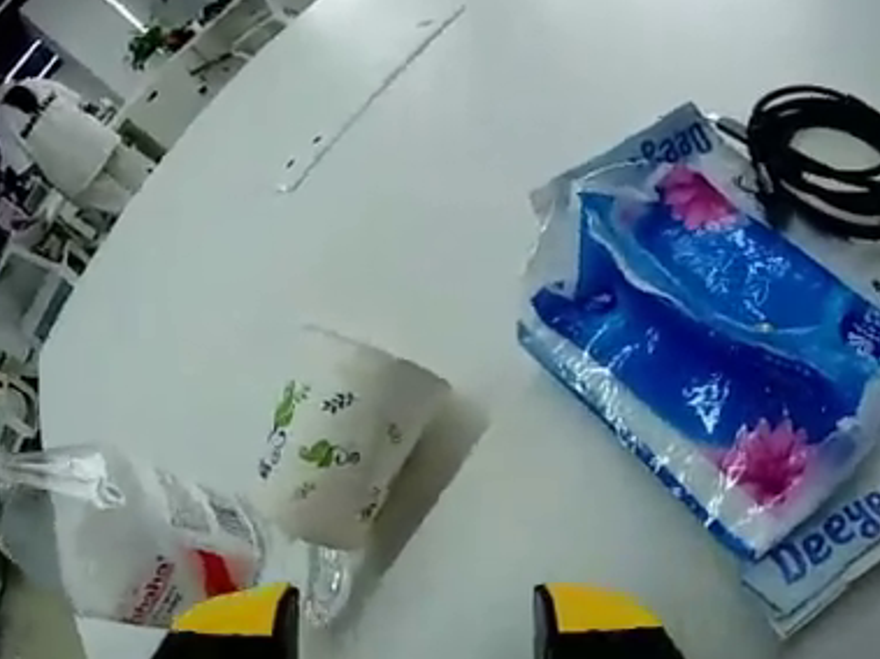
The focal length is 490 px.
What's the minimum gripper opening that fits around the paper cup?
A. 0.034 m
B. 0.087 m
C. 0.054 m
C
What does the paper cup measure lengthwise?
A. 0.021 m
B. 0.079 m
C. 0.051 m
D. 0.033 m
B
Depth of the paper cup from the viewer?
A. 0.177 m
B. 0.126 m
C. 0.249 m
A
